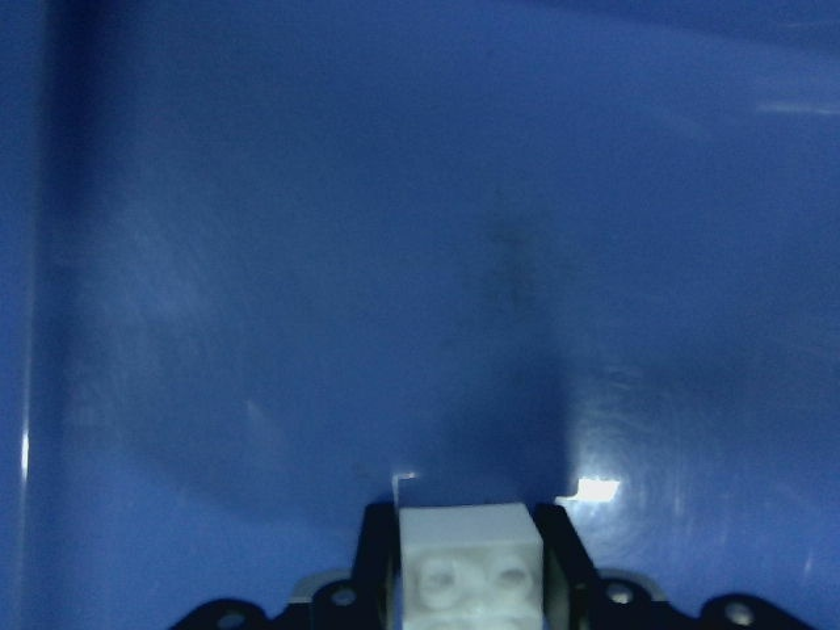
Prompt: does the block fall within 0.06 metres of gripper tips
Response: yep

